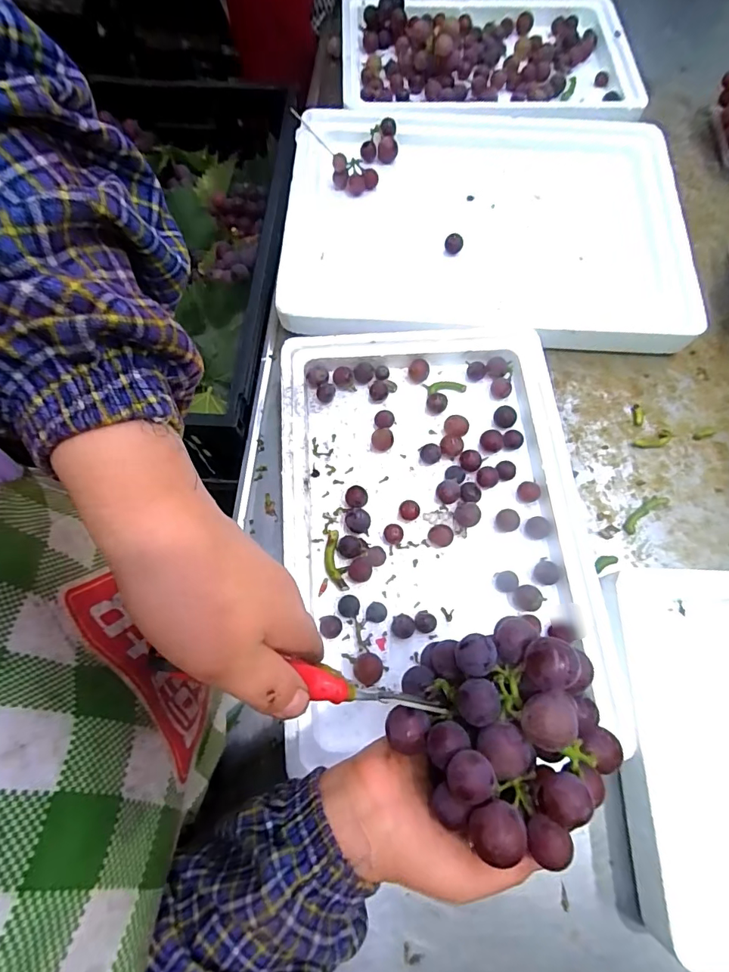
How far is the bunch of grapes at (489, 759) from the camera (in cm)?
26.0
